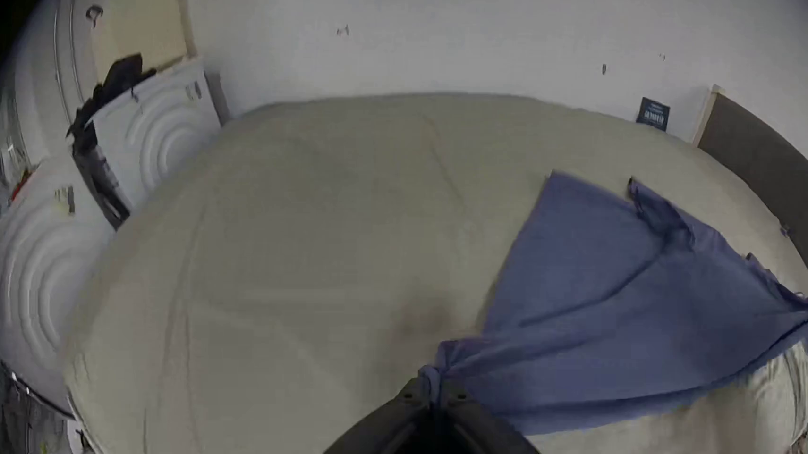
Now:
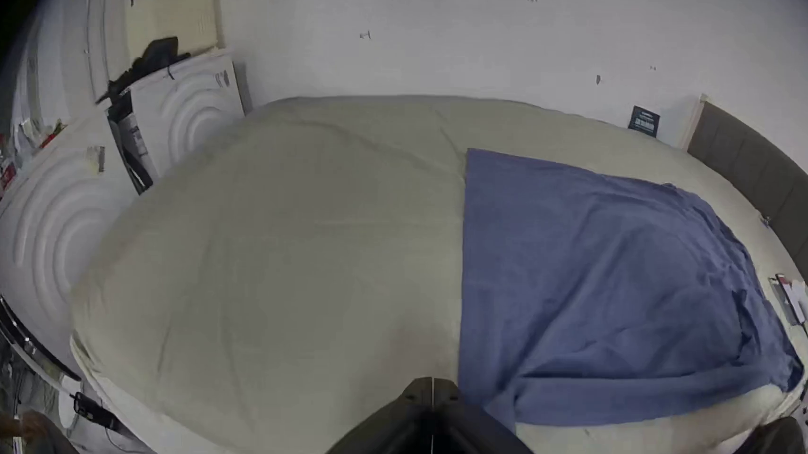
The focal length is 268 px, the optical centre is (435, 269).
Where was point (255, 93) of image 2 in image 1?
[231, 102]
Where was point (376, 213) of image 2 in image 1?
[347, 281]
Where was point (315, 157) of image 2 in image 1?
[281, 191]
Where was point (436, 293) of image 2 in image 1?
hidden
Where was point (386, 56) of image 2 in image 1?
[368, 52]
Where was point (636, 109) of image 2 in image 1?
[645, 101]
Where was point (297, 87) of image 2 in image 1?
[275, 93]
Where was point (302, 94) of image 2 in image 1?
[281, 100]
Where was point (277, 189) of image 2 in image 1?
[238, 240]
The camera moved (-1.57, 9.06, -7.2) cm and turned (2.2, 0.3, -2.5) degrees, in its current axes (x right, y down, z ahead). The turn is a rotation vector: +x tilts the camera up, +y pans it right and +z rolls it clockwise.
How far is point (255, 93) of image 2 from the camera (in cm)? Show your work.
Same point in image 1: (231, 102)
Lens distortion: too large to triangulate
Depth ≈ 91.8 cm
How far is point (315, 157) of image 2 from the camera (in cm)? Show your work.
Same point in image 1: (281, 191)
Lens distortion: too large to triangulate
Depth ≈ 45.2 cm
